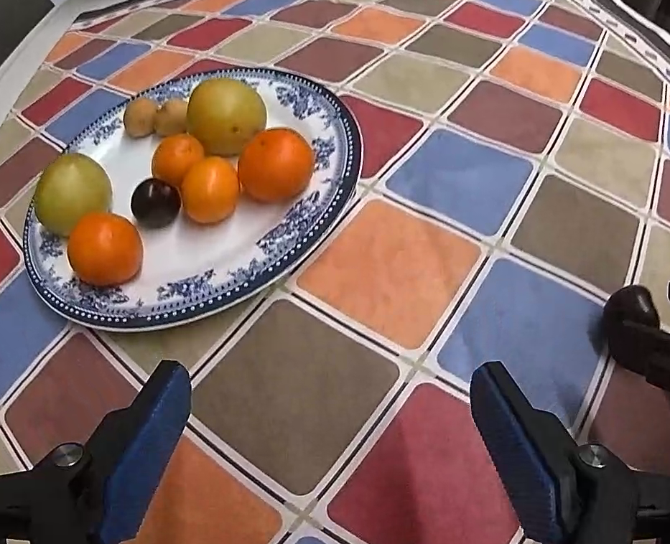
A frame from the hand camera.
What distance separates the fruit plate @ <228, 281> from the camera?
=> 196 mm.
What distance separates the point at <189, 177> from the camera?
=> 214 mm.
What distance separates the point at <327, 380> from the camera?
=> 180 mm.
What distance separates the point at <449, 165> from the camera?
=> 245 mm.
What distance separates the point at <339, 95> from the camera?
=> 294 mm.
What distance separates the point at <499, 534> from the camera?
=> 137 mm.
